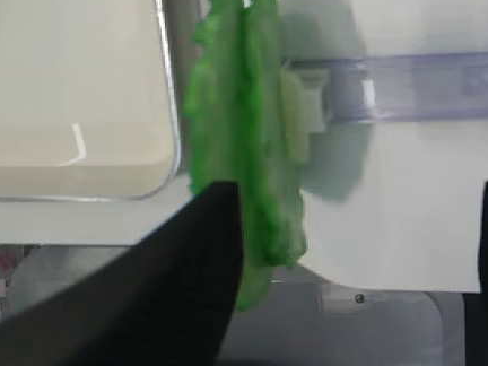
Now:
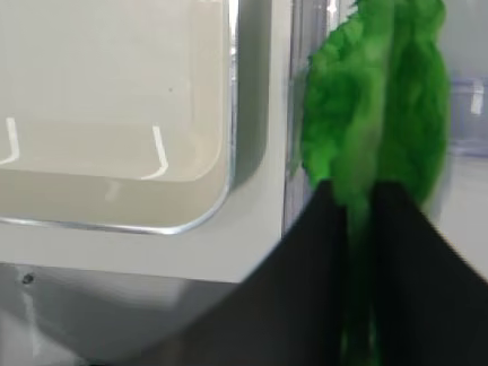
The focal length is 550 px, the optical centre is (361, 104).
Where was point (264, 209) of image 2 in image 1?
hidden
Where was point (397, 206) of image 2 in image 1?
on the gripper
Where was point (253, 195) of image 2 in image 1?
hidden
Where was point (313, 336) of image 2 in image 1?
on the gripper
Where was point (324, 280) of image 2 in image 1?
on the gripper
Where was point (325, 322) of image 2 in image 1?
on the gripper
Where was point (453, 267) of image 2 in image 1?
on the gripper
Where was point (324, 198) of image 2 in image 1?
on the gripper
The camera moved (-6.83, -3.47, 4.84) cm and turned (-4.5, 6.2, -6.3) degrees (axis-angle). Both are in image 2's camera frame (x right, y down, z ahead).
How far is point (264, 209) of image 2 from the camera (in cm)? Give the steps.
Match in image 1: hidden, so can't triangulate
Estimated depth: about 23.4 cm
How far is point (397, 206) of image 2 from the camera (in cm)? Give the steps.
Match in image 1: it moves with the camera, so can't triangulate
Estimated depth: about 10.4 cm
